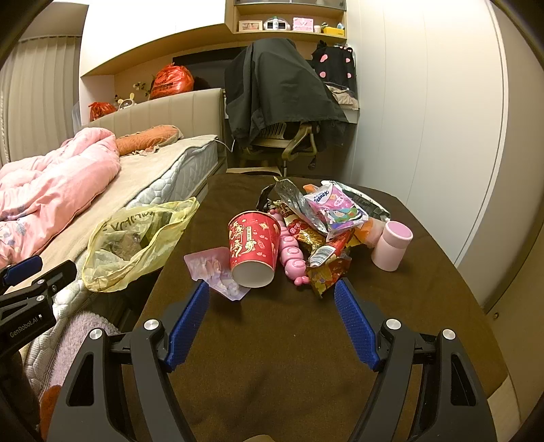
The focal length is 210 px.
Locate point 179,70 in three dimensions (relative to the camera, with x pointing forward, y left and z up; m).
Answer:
(1.106, 0.689, 1.164)

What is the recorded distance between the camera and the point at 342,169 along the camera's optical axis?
1.68 m

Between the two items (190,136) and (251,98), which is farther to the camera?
(190,136)

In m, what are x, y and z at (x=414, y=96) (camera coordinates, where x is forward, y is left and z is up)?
(0.582, -0.579, 0.540)

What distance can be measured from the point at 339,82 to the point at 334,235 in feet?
4.58

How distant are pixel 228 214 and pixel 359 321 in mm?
340

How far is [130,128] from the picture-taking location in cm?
118.9

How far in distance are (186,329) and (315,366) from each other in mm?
153

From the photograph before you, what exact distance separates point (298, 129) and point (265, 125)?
8.47 inches

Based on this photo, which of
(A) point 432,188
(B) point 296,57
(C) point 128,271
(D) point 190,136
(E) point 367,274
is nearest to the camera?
(C) point 128,271

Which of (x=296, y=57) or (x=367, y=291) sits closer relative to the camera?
(x=367, y=291)

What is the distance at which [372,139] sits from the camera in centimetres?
106.0

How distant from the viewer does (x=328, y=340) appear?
197 millimetres

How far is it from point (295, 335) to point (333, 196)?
0.655 feet

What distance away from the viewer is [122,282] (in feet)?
0.78

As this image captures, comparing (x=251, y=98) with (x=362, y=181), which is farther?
(x=362, y=181)

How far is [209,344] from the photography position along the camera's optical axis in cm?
18.5

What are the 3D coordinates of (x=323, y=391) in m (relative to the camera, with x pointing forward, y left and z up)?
(0.148, -0.048, -0.152)

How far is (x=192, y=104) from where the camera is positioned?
1.14m

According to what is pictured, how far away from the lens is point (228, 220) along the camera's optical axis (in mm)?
373

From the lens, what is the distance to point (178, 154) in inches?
29.56

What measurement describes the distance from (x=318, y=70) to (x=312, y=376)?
165.7 centimetres

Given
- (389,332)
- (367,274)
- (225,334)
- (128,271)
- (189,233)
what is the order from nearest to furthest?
(389,332)
(225,334)
(128,271)
(367,274)
(189,233)
